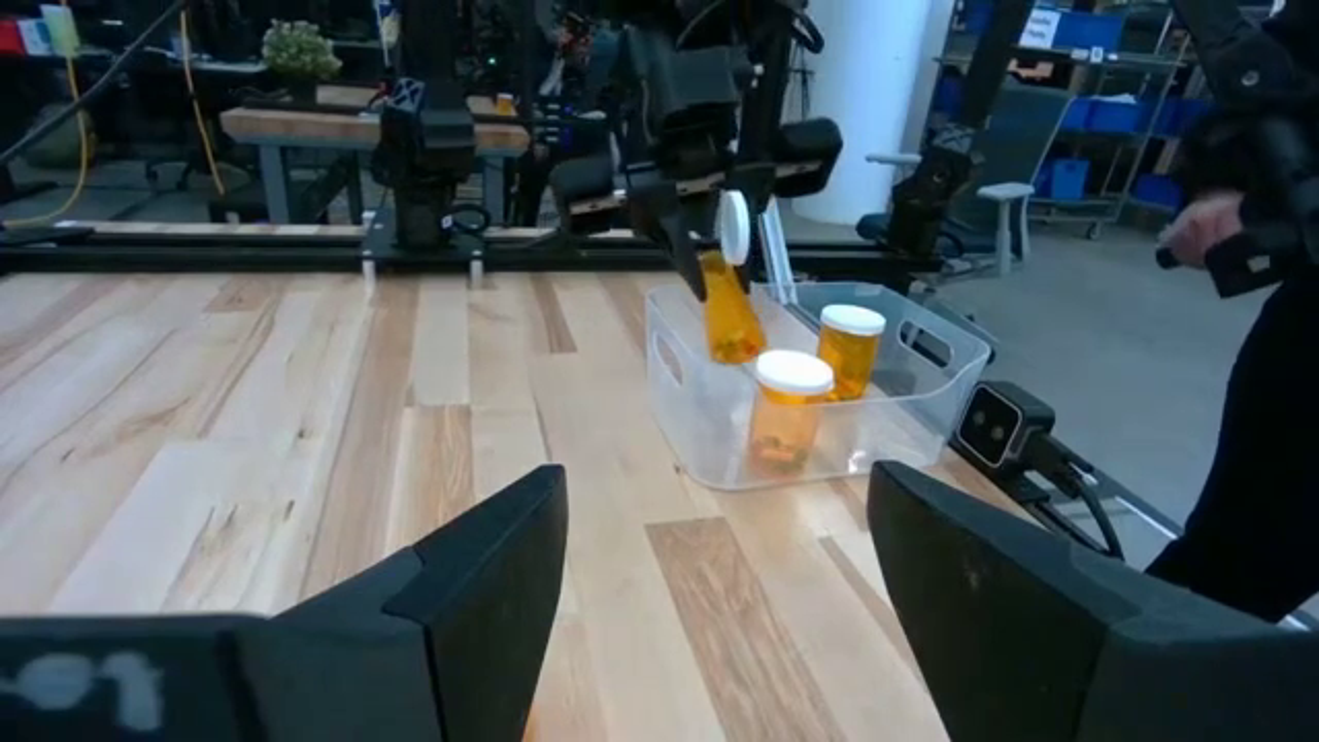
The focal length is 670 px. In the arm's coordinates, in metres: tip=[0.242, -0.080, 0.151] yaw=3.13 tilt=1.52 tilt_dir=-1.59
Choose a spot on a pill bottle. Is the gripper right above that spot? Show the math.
Pill bottle: pixel (794, 378)
Where the gripper would land: below the picture
Error right in the picture ≈ 0.073 m
Error up in the picture ≈ 0.261 m
Picture right, in the arm's axes = (cos(yaw), sin(yaw)) = (cos(3.13), sin(3.13)) = (-1.000, 0.012)
Picture up, in the arm's axes = (-sin(yaw), cos(yaw)) = (-0.012, -1.000)
Move = error right · picture right + error up · picture up = 0.073 · (-1.000, 0.012) + 0.261 · (-0.012, -1.000) = (-0.076, -0.260) m
Target = tip + move = (0.242, -0.080) + (-0.076, -0.260) = (0.166, -0.340) m
Length of the move = √((-0.076)² + (-0.260)²) = 0.271 m
Lined up (within 0.02 m)? 0.271 ≥ 0.02, so no
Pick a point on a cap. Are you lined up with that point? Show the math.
Cap: pixel (734, 215)
Where the gripper would land: below the picture
Error right in the picture ≈ 0.034 m
Error up in the picture ≈ 0.326 m
Picture right, in the arm's axes = (cos(yaw), sin(yaw)) = (cos(3.13), sin(3.13)) = (-1.000, 0.012)
Picture up, in the arm's axes = (-sin(yaw), cos(yaw)) = (-0.012, -1.000)
Move = error right · picture right + error up · picture up = 0.034 · (-1.000, 0.012) + 0.326 · (-0.012, -1.000) = (-0.038, -0.326) m
Target = tip + move = (0.242, -0.080) + (-0.038, -0.326) = (0.204, -0.406) m
Length of the move = √((-0.038)² + (-0.326)²) = 0.328 m
Lined up (within 0.02 m)? 0.328 ≥ 0.02, so no
